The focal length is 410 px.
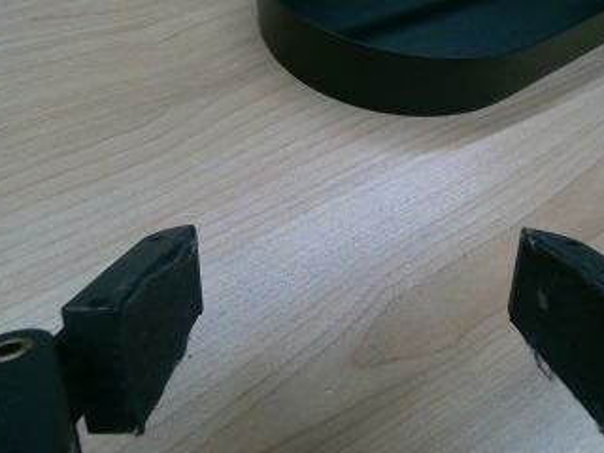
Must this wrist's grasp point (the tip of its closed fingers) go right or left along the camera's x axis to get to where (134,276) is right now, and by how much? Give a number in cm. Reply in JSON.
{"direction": "left", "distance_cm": 4.4}

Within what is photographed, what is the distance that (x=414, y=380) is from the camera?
0.12m

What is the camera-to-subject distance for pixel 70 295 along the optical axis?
135 mm

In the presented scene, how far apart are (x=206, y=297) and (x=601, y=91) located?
0.20 m

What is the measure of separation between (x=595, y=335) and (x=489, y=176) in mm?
106

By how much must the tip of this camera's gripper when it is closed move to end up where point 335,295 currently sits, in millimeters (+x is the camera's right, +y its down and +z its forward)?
(-3, 15, 23)

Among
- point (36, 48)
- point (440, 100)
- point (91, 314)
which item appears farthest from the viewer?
point (36, 48)

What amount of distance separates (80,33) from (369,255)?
0.18m

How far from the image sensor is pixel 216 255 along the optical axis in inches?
5.62

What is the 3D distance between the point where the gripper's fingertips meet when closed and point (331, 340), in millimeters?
32

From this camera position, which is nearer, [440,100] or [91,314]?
[91,314]

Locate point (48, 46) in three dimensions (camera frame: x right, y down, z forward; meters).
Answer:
(-0.122, -0.087, 0.201)

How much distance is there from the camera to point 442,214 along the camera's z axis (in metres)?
0.15

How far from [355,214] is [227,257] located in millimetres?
49

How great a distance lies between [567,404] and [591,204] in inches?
3.17

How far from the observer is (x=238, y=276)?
139 mm

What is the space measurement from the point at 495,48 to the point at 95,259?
0.21 meters

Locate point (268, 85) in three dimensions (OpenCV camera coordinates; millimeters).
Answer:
(-15, -64, 189)

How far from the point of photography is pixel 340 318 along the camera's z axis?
0.13 metres

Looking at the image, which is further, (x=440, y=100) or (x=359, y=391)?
(x=440, y=100)

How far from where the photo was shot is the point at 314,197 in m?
0.16

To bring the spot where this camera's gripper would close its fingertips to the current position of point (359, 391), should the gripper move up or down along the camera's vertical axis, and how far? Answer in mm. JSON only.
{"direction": "down", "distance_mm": 41}

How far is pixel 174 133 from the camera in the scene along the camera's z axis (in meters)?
0.17

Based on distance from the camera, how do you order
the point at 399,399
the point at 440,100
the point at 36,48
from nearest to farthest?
the point at 399,399, the point at 440,100, the point at 36,48

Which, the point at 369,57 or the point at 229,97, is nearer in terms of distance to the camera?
the point at 369,57

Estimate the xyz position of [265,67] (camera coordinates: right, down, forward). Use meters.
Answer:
(-0.017, -0.076, 0.195)

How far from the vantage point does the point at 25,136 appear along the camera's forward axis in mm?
170
